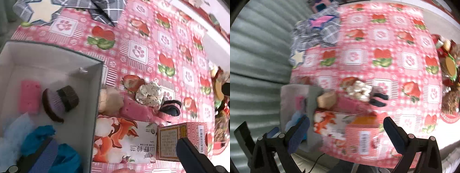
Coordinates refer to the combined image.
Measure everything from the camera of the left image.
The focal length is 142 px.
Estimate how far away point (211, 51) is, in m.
2.13
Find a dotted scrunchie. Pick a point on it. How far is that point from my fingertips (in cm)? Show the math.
Where the fingertips would meet: pixel (116, 135), depth ~ 13.1 cm
Dotted scrunchie: pixel (149, 94), depth ~ 35.9 cm
Forward = object depth - fingertip depth = 35.9 - 13.1 = 22.8 cm
Right of the fingertips ~ 8.4 cm
Down from the fingertips ~ -4.4 cm
Distance = sqrt(forward**2 + right**2 + down**2) = sqrt(22.8**2 + 8.4**2 + (-4.4)**2) = 24.7 cm
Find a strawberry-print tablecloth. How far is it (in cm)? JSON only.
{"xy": [143, 37], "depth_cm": 46.9}
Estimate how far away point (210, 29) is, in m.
1.77
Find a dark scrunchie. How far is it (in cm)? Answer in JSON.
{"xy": [171, 107], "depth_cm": 36.9}
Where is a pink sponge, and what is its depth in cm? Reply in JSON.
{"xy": [29, 97], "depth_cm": 25.3}
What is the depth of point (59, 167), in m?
0.19
